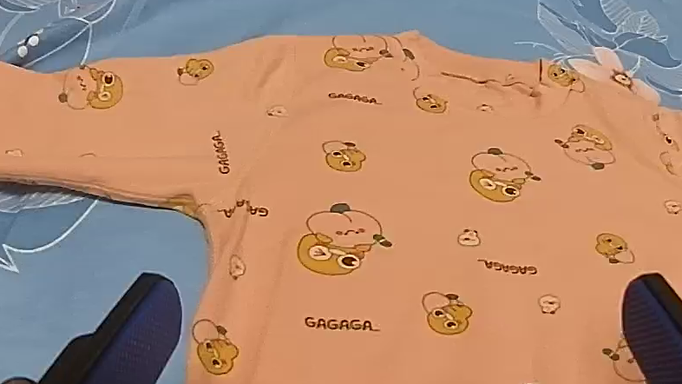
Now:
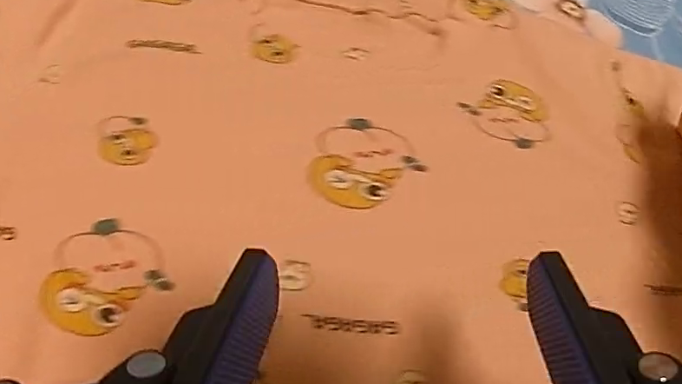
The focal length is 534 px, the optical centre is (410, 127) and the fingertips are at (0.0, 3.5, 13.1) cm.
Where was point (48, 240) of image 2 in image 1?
[296, 216]
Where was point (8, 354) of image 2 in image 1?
[266, 289]
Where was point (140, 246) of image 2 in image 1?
[366, 219]
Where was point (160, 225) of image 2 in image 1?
[377, 208]
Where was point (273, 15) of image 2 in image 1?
[426, 81]
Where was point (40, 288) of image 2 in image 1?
[295, 245]
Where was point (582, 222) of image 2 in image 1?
[643, 212]
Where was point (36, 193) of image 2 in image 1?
[280, 186]
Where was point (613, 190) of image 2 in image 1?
[661, 193]
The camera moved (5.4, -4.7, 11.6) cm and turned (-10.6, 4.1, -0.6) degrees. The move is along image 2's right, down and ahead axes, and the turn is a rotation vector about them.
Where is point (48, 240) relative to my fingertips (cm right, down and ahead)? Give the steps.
Same point in image 1: (296, 216)
Lens distortion: too large to triangulate
Estimated depth: about 16.3 cm
Right of the camera: about -13.5 cm
Down from the camera: about 4.2 cm
From the fingertips = (right, down, depth) - fingertips = (-13.5, 4.2, 16.3) - (0.0, 3.5, 13.1) = (-13.5, 0.7, 3.2) cm
Between the fingers? no
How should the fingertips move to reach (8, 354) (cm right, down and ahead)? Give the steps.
Same point in image 1: (266, 289)
Lens distortion: too large to triangulate
Estimated depth: about 13.4 cm
Right of the camera: about -14.0 cm
Down from the camera: about 7.9 cm
From the fingertips = (right, down, depth) - fingertips = (-14.0, 7.9, 13.4) - (0.0, 3.5, 13.1) = (-14.0, 4.4, 0.3) cm
Between the fingers? no
